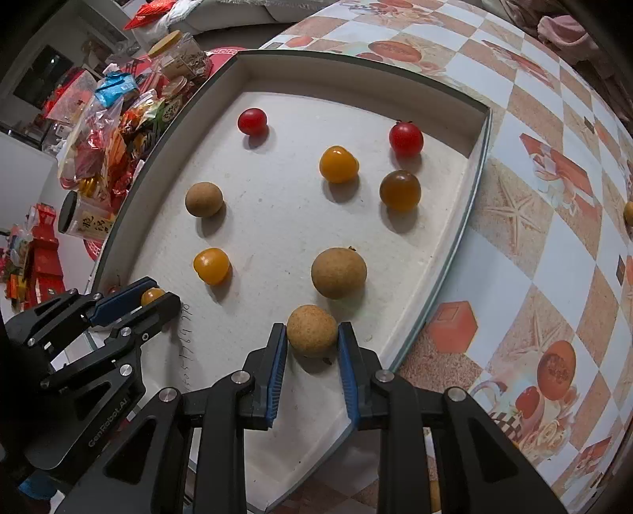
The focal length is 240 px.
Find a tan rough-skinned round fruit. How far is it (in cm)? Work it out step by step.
Location: (339, 272)
Edge pixels: (314, 285), (362, 258)
Size in the image = √((362 − 314)² + (285 − 258)²) = 55 px
Physical size ≈ 2.5 cm
Distance from the camera = focal length × physical size ÷ size in the image = 240 × 2.5 ÷ 55 = 10.9 cm
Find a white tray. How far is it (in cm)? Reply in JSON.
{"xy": [282, 214], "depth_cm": 14.3}
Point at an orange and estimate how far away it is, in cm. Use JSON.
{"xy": [212, 265], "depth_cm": 13.1}
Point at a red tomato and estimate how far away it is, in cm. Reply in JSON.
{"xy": [405, 136], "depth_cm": 11.7}
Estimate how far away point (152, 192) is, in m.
0.16
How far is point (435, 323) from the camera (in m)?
0.12
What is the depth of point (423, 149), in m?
0.13
